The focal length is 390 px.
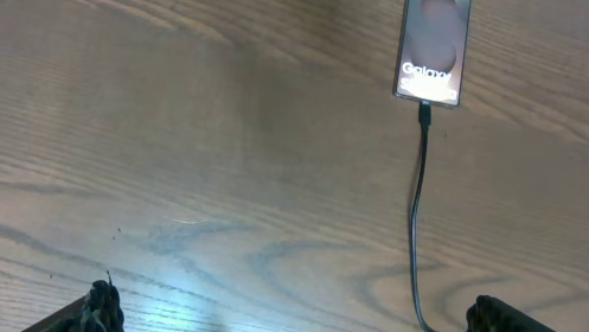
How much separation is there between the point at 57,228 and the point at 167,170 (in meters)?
0.117

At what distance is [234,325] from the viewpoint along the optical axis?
0.383m

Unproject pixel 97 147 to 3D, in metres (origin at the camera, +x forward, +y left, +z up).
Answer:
(0.382, 0.194, 0.018)

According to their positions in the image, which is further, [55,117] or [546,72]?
[546,72]

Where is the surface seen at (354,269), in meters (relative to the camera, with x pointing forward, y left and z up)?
(0.407, -0.065, -0.111)

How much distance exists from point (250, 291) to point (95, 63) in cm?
27.7

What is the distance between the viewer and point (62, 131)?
37.9 cm

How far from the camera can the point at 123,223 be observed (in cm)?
37.8

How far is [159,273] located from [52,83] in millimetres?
214

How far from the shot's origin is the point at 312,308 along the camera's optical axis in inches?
15.58

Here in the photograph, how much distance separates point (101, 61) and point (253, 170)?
0.612 feet

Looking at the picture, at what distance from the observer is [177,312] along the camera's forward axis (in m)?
0.377

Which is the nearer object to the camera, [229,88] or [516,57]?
[229,88]

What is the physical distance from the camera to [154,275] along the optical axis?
14.85 inches

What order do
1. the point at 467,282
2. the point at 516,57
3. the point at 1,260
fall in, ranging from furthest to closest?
the point at 516,57 → the point at 467,282 → the point at 1,260

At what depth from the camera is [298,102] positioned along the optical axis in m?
0.417

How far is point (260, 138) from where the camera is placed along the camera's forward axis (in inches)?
16.00

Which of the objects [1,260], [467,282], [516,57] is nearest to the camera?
[1,260]

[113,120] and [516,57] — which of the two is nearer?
[113,120]

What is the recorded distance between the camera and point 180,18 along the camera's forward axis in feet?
1.339

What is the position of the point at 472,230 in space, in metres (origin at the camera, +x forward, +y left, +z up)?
(0.431, -0.202, -0.074)

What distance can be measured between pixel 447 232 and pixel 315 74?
0.229m

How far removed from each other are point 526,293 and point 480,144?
0.595 feet
